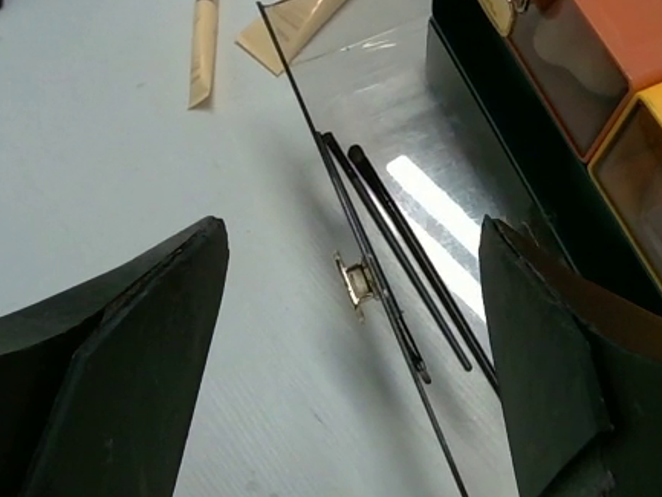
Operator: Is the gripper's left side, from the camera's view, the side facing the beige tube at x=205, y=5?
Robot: yes
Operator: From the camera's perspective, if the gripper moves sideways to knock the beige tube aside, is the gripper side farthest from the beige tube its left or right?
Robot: right
